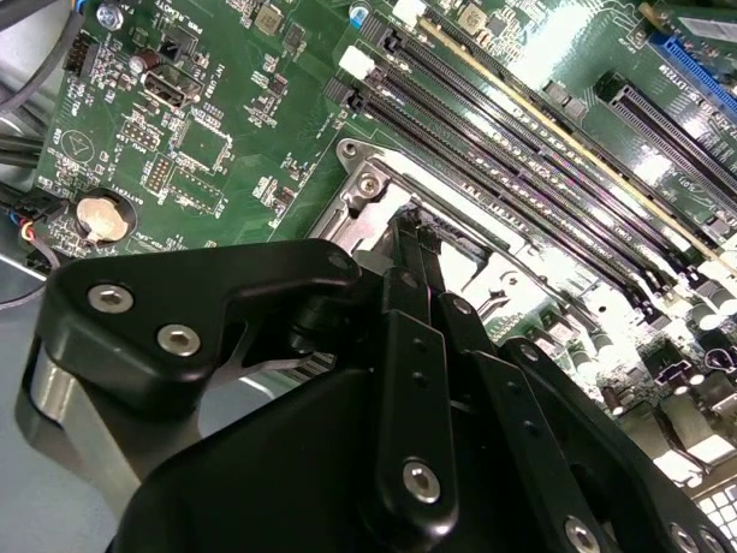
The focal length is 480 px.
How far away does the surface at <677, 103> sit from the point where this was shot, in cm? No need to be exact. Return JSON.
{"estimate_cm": 16}
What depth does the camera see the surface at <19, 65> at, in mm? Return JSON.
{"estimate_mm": 178}
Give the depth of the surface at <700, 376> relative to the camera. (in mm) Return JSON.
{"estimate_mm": 203}
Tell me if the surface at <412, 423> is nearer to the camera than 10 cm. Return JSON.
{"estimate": true}
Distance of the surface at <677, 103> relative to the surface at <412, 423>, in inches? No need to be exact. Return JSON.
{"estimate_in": 6}
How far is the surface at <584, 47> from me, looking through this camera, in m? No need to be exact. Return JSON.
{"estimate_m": 0.15}
